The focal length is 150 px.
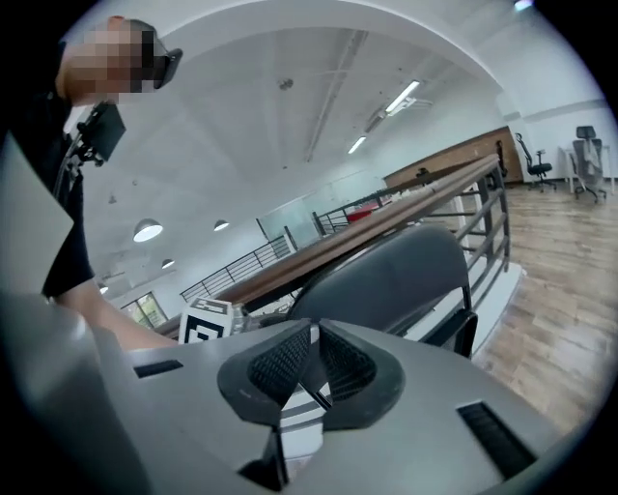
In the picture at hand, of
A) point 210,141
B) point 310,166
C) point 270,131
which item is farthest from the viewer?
point 310,166

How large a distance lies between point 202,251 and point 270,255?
9.802 ft

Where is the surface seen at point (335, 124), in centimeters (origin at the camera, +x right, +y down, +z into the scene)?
(69.6, -360.9, 348.9)

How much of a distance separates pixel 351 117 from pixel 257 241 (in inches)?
218.61

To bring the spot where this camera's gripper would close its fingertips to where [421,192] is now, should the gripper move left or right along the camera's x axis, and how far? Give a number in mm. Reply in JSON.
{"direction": "right", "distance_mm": 329}

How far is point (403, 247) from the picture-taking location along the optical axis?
30.6cm

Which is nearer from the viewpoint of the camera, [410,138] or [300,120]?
[300,120]

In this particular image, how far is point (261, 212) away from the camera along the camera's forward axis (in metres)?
5.527

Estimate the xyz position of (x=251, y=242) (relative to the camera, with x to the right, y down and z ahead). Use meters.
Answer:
(-2.530, -0.238, 5.883)

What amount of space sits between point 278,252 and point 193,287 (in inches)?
165.73

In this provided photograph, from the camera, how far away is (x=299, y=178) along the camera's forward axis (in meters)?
5.629

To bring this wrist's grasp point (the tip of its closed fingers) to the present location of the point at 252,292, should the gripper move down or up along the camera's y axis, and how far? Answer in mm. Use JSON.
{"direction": "down", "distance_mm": 51}

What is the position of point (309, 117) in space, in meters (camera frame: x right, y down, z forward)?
(-0.055, -3.271, 2.948)

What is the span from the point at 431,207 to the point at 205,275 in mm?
7240

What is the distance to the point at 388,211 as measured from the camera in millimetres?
341

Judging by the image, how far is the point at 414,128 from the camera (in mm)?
3236

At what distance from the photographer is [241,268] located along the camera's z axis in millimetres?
5883

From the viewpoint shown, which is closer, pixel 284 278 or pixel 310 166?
pixel 284 278

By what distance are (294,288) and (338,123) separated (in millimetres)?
4960

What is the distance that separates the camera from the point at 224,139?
2428 mm

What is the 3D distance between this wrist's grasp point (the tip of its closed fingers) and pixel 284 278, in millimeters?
222

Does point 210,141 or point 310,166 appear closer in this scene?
point 210,141

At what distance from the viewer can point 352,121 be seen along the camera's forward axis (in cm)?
355.5

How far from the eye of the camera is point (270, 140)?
329.6 cm

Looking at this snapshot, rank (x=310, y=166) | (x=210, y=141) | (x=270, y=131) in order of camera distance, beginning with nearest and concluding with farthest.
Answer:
(x=210, y=141)
(x=270, y=131)
(x=310, y=166)

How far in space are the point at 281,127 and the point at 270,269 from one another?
4036 millimetres

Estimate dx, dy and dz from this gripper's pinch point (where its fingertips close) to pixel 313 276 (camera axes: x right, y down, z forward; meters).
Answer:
(0.011, 0.011, 0.220)
